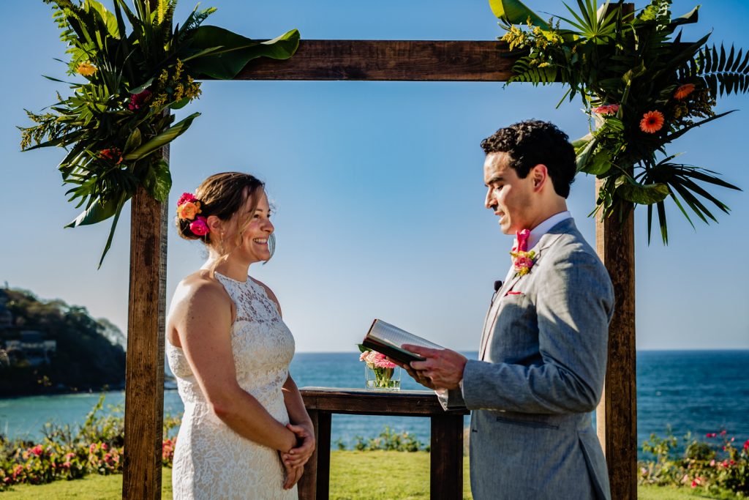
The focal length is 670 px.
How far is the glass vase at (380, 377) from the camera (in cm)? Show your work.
Edges: (364, 377), (400, 377)
Actual span ≈ 22.4 cm
Span in the image = 400 - 364 = 36 px
Distance from the camera = focal length · actual span / span in the image = 670 · 22.4 / 36 = 416.9 cm
